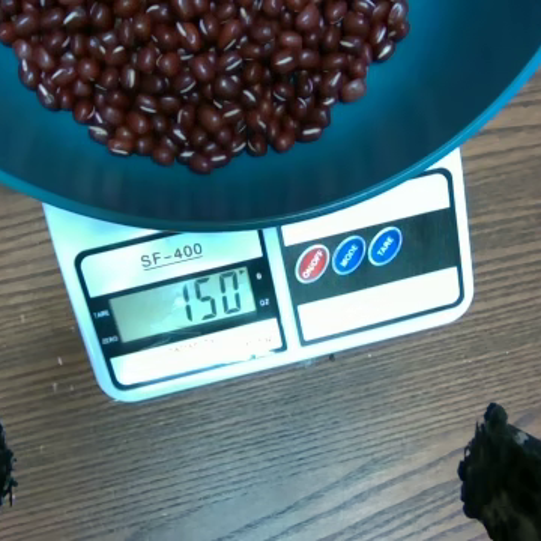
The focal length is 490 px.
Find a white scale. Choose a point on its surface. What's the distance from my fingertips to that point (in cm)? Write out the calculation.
Where the fingertips would meet: pixel (244, 444), depth ~ 9.5 cm
White scale: pixel (208, 307), depth ~ 18.4 cm
Ahead = object depth - fingertip depth = 18.4 - 9.5 = 8.9 cm
Right of the fingertips ~ -1.4 cm
Down from the fingertips ~ -2.0 cm
Straight-line distance = sqrt(ahead**2 + right**2 + down**2) = sqrt(8.9**2 + (-1.4)**2 + (-2.0)**2) = 9.2 cm
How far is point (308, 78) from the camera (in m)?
0.148
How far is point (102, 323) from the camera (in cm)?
18.2
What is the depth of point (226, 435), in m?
0.208
